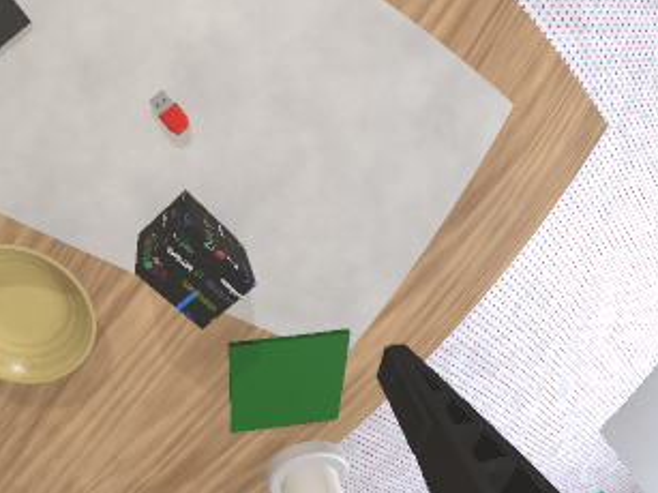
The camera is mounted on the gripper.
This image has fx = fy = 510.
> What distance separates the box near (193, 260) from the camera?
0.317 metres or so.
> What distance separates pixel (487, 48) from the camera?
0.385 metres or so.
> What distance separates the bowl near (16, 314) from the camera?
0.356 metres or so.
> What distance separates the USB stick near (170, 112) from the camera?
0.323 metres or so.
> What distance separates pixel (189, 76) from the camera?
0.325 metres or so.
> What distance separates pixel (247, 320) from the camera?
0.425 metres or so.
